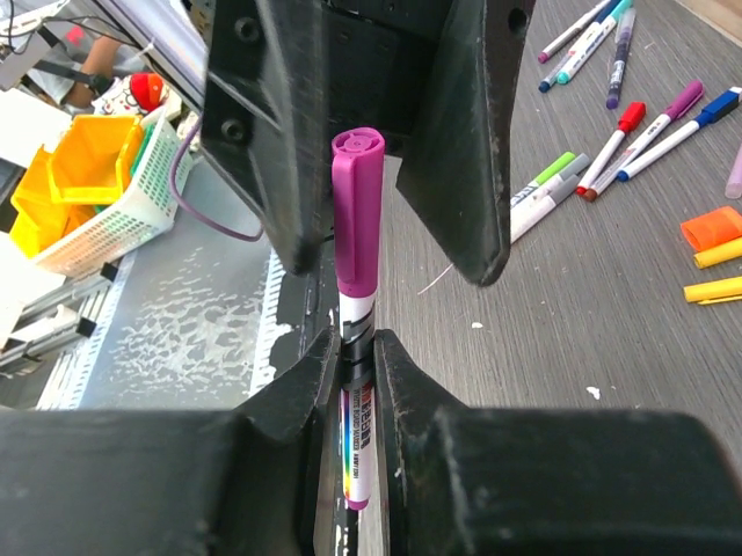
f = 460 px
the orange cap at (717, 226) camera range - 319 mm
sideways move to the orange cap at (717, 226) - 252 mm right
